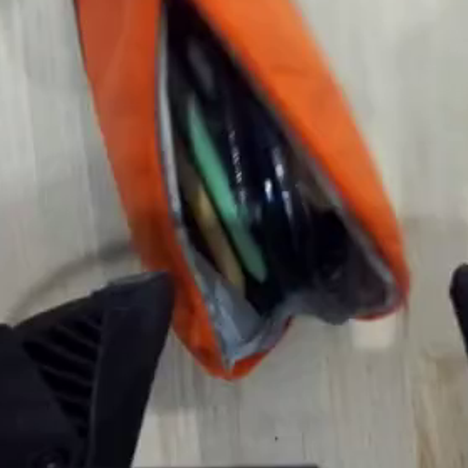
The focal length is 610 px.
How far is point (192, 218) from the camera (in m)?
0.28
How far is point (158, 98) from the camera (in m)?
0.22
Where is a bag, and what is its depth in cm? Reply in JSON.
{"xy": [259, 208], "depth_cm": 27.4}
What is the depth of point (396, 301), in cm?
23.9
